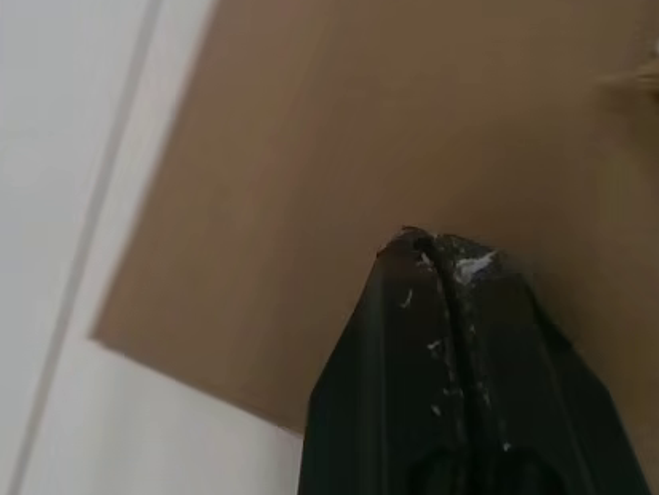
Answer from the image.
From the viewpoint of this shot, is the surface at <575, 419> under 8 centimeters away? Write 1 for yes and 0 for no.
1
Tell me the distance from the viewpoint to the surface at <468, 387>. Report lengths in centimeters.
Approx. 6.5 centimeters.
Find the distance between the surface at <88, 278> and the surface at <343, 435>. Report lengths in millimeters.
Approx. 187 millimeters.
